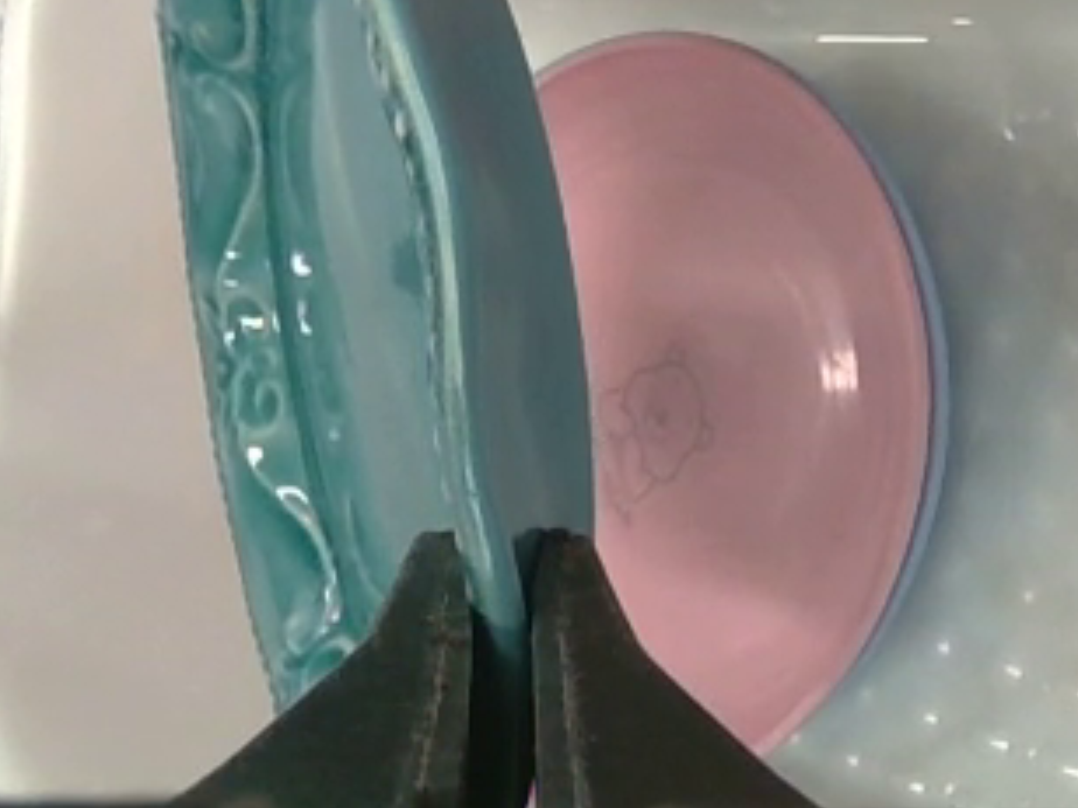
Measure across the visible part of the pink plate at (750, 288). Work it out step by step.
True span ≈ 16.5 cm
Opposite edges: (714, 41), (800, 718)
Span in pixels = √((800 - 714)² + (718 - 41)²) = 682 px
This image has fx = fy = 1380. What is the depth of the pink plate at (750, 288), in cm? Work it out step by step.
Depth = focal length · true span / span in pixels = 1380 · 16.5 / 682 = 33.4 cm
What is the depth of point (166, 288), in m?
0.41
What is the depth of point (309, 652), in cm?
19.4
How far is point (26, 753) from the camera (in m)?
0.37
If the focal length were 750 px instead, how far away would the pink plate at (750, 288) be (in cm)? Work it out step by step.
Depth = focal length · true span / span in pixels = 750 · 16.5 / 682 = 18.1 cm
